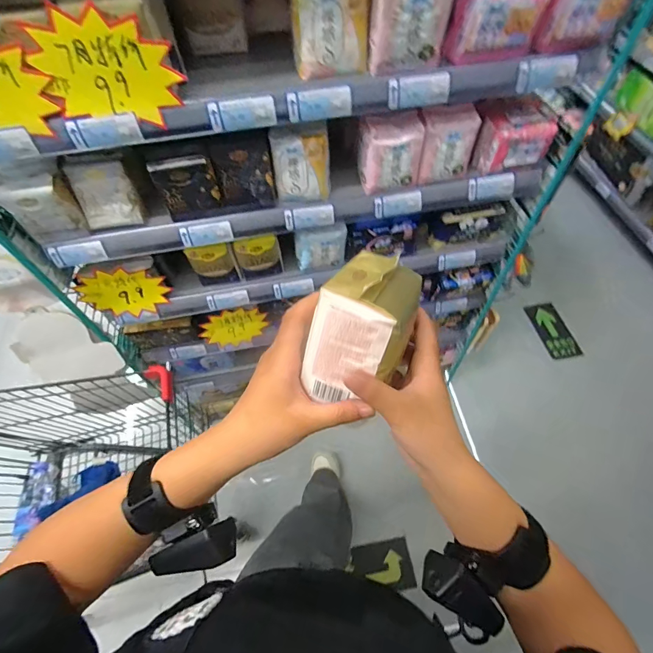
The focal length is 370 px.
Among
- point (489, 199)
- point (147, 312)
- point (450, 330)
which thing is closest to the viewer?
point (489, 199)

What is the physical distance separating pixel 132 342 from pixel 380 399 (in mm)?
920

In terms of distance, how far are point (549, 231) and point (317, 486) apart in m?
2.15

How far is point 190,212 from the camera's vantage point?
65.1 cm

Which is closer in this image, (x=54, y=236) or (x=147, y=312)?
(x=54, y=236)

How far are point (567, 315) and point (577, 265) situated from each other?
0.31 m

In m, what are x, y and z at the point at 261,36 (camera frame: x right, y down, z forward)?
(-0.113, -0.505, 0.643)

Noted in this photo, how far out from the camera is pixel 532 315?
179.2cm

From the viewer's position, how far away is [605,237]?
6.624 ft

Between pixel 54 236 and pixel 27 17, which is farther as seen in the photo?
pixel 54 236

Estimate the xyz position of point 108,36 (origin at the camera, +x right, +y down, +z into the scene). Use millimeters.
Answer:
(-257, -341, 434)

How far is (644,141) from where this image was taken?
1.79m

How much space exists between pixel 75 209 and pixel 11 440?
27.07 inches

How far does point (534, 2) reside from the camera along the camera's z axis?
47.6cm

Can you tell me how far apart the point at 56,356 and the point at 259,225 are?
22.21 inches

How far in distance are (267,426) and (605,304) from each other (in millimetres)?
2394

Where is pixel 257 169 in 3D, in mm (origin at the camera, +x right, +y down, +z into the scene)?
(-118, -268, 629)

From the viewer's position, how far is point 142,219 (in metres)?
0.66

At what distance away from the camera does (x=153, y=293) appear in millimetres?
799

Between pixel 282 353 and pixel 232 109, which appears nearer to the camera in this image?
pixel 282 353

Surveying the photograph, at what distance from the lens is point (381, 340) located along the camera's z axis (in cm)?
24.6

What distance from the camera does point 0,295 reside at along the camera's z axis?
2.289ft

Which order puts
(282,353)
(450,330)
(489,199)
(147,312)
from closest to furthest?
(282,353) → (489,199) → (147,312) → (450,330)
